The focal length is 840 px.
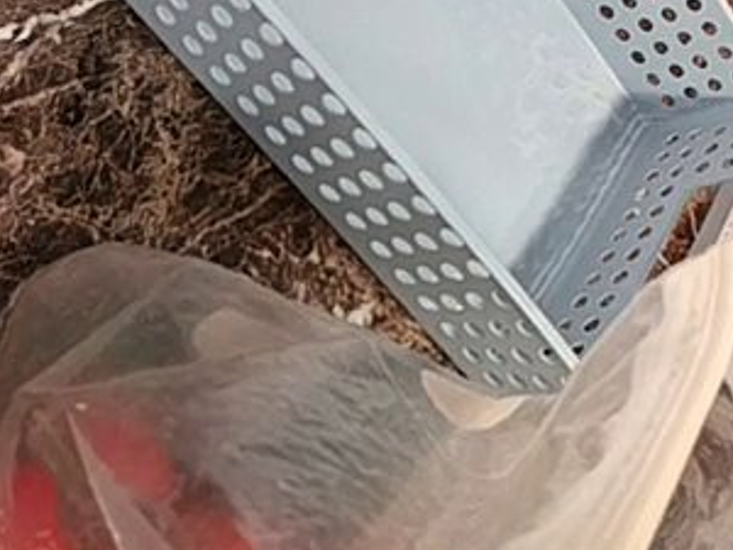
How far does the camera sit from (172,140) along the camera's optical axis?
0.305 metres

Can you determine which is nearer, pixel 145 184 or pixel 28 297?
pixel 28 297

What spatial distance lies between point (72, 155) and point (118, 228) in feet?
0.103

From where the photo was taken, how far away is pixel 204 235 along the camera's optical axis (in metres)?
0.309

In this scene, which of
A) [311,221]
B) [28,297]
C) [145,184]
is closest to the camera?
[28,297]

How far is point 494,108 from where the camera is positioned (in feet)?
1.267

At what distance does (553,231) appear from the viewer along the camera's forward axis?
1.304 ft

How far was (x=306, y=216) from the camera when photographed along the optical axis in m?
0.332

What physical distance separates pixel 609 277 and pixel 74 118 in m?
0.239

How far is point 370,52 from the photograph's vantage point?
1.158 ft

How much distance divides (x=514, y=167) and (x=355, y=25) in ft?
0.329

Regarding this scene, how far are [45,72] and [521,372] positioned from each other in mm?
212

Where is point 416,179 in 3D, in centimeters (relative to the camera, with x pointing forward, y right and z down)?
(25.9, 1.6, -2.9)

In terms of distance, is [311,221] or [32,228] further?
[311,221]

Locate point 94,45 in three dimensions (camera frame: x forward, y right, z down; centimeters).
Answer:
(29.3, -10.0, -8.6)

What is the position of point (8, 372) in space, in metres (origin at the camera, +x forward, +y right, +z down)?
(0.257, -0.117, 0.033)

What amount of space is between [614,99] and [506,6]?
8.2 cm

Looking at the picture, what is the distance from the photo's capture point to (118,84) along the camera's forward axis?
296 millimetres

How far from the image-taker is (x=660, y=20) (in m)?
0.391

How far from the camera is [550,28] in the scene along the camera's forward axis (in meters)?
0.414

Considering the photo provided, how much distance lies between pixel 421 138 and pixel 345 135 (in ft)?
0.337

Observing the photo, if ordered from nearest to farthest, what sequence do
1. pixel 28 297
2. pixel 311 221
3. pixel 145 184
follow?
pixel 28 297 → pixel 145 184 → pixel 311 221
